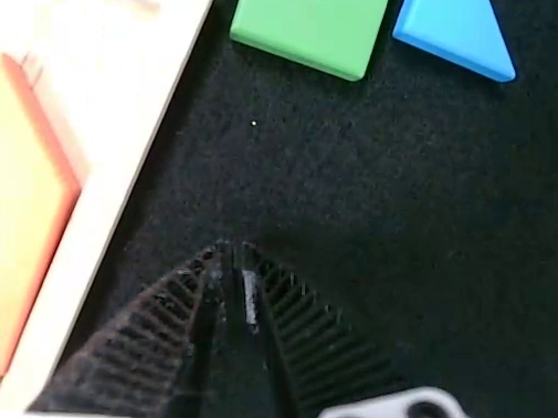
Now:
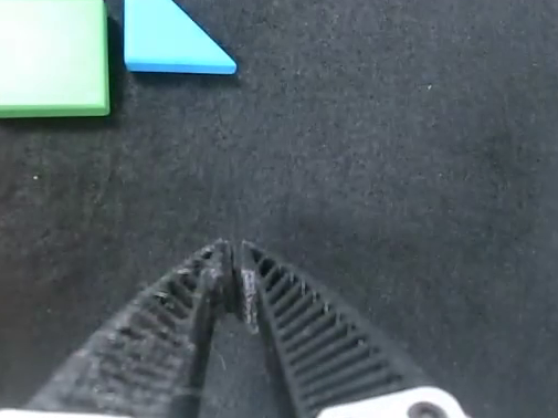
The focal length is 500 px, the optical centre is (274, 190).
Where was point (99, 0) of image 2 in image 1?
out of view
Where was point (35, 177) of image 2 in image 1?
[254, 123]
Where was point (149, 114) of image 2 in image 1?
[393, 94]
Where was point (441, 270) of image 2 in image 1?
out of view
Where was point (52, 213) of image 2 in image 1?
[259, 169]
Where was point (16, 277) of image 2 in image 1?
[203, 223]
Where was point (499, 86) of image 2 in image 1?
out of view
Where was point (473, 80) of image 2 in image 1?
out of view
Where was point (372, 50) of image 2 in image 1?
out of view
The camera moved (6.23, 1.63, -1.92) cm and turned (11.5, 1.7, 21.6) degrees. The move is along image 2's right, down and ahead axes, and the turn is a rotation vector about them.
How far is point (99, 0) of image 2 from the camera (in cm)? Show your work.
In image 1: out of view, so can't triangulate
Depth by eye ~ 15.7 cm
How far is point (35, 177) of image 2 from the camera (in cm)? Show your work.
In image 1: (254, 123)
Lens distortion: small
Without the rotation = (254, 123) rotated by (-11.5, -1.7, -21.6) degrees = (235, 236)
Disparity in x = 235 - 35 = 200 px
Pixels from centre = 235 - 274 = -39 px
Depth = (focal length * move right - pixels from centre * move ahead) / disparity = (500 * 6.23 - (-39) * (-1.92)) / 200 = (3115 - 74.88) / 200 = 3040.12 / 200 = 15.2 cm
